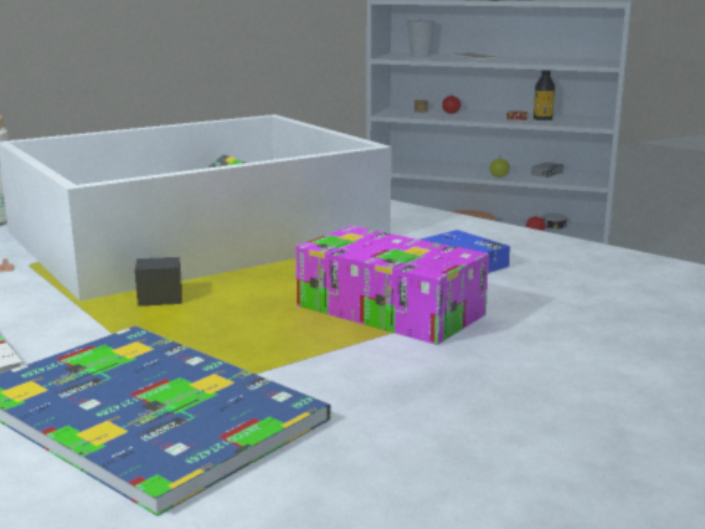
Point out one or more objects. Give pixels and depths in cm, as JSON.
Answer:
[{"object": "book", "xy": [147, 415], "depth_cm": 66.6}, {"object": "box", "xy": [392, 282], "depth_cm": 83.3}, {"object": "block", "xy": [159, 281], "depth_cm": 91.2}]

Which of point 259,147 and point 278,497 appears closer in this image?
point 278,497

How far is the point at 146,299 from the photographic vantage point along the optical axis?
0.916 m

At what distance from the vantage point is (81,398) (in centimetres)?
69.1

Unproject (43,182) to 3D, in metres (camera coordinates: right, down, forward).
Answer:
(-0.336, -0.089, 0.972)

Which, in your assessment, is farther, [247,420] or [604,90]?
[604,90]

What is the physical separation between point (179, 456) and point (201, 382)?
0.114 meters

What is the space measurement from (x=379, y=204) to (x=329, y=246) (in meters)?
0.237

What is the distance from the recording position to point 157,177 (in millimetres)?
946

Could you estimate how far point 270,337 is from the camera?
0.841 m

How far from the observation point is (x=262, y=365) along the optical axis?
782mm

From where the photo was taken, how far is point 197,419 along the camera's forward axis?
2.163 ft

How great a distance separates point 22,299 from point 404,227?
1.633 ft

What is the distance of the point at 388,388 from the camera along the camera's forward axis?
738 millimetres

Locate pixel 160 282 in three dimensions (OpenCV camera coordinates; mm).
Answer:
(-197, 19, 913)

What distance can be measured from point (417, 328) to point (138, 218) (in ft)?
1.078

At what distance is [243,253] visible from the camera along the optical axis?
3.368 feet

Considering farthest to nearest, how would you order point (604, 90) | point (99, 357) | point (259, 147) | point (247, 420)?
1. point (604, 90)
2. point (259, 147)
3. point (99, 357)
4. point (247, 420)
